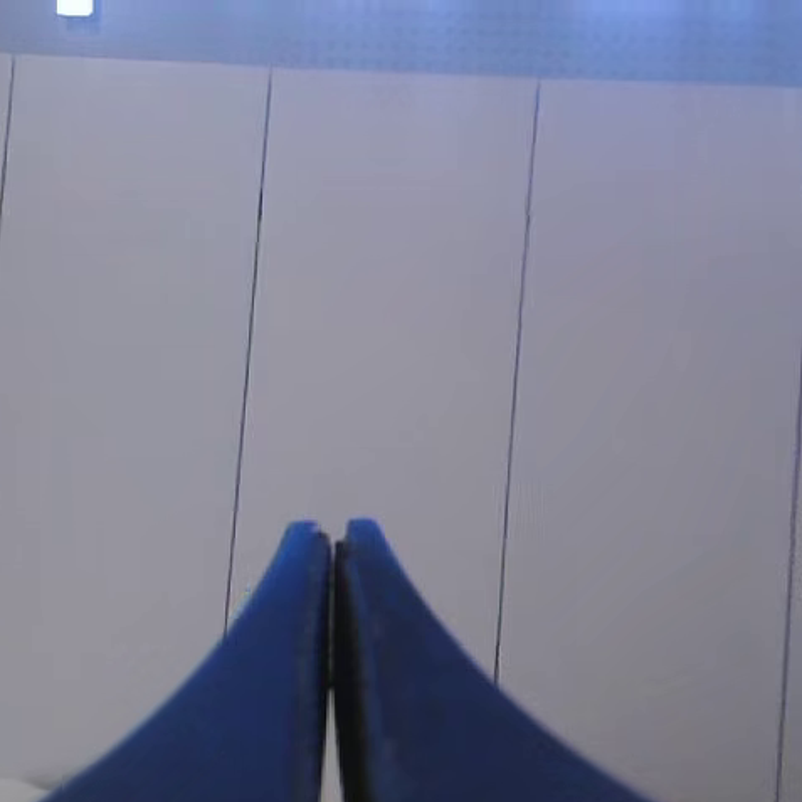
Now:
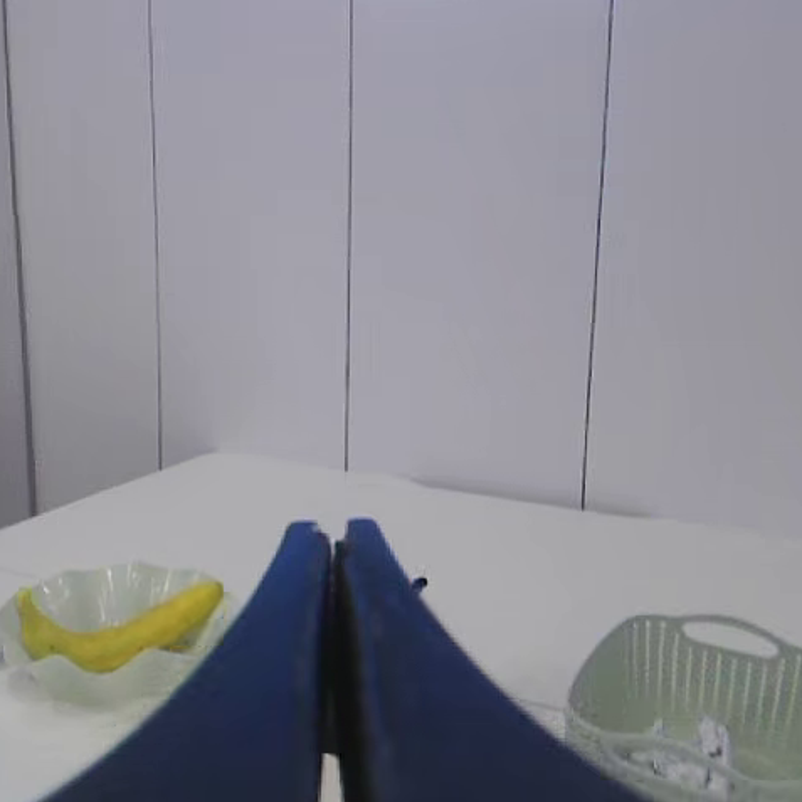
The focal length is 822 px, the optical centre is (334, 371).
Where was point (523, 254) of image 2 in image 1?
[157, 538]
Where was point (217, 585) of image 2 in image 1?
out of view
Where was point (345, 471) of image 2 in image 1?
out of view
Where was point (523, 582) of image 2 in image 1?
out of view
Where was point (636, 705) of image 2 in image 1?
out of view
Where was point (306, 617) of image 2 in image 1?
on the gripper
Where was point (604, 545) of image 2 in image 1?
out of view
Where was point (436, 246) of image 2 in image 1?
[66, 523]
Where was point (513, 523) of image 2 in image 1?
out of view
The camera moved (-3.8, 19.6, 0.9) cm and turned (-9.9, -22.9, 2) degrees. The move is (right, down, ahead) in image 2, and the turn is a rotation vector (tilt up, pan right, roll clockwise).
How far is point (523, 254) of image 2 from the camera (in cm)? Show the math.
Match in image 1: (157, 538)
Lens distortion: small
Corrected for the turn = (157, 538) rotated by (9.9, 22.9, -2) degrees = (494, 392)
Disparity in y = 392 - 254 = 138 px
Pixels from centre = 392 - 371 = 21 px
Depth = (focal length * move down - pixels from centre * move ahead) / disparity = (822 * 19.6 - 21 * 0.9) / 138 = (16111.2 - 18.9) / 138 = 16092.3 / 138 = 116.6 cm
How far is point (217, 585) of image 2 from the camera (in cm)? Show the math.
Match in image 1: out of view, so can't triangulate
Estimated depth ~ 81.8 cm
